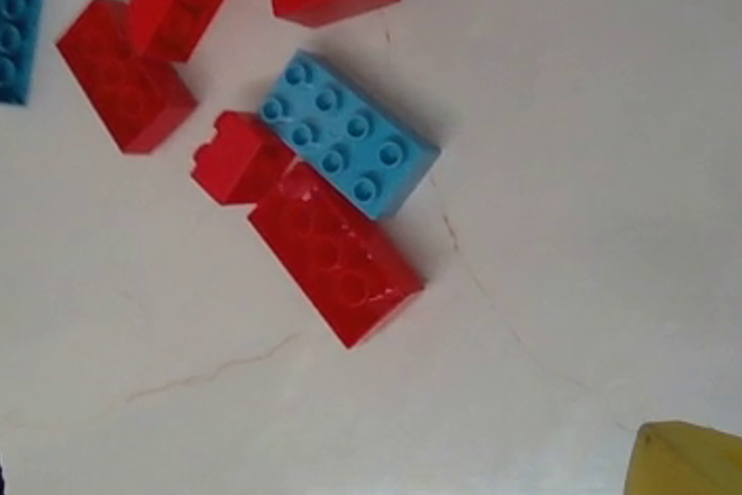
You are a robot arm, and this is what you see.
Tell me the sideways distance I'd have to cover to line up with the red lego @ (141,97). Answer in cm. left by 6.9 cm
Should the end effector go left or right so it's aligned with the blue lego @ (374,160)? right
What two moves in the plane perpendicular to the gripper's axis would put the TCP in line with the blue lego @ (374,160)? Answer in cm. right by 2.4 cm, down by 6.0 cm
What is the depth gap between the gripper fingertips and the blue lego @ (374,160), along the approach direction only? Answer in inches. 7.7 in
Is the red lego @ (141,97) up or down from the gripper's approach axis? down
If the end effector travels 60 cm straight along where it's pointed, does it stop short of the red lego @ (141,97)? no
